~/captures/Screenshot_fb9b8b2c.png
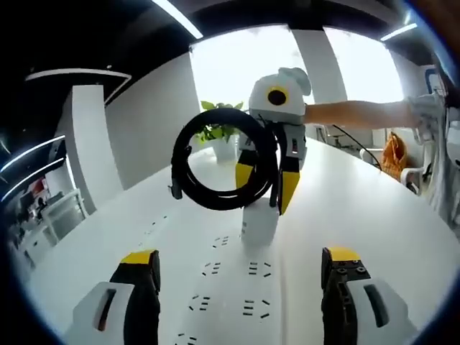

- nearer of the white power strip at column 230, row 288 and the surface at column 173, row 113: white power strip at column 230, row 288
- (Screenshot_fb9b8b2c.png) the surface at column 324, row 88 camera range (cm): 161.0
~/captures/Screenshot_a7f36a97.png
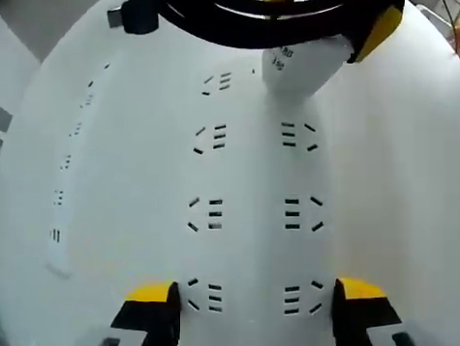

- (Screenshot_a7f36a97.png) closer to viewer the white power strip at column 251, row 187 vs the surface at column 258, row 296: surface at column 258, row 296
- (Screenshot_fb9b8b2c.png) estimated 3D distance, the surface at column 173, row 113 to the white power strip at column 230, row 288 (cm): 250.3
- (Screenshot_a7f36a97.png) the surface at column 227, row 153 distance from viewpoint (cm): 12.2
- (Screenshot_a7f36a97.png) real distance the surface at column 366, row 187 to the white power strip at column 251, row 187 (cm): 8.2
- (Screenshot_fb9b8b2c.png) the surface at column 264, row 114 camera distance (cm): 18.7
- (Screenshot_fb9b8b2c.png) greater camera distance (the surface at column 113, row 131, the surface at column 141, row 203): surface at column 113, row 131
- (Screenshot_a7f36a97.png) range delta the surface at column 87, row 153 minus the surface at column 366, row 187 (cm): 5.3
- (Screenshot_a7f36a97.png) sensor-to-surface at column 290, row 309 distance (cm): 8.4
